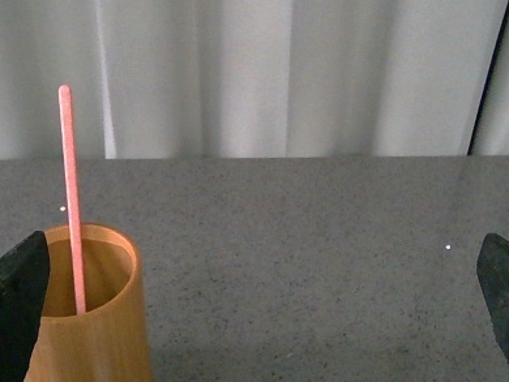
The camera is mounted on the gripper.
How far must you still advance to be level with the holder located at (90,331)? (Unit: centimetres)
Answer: About 10.8 centimetres.
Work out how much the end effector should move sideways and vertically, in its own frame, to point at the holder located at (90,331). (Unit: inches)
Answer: 2.8 inches to the left, 6.3 inches down.
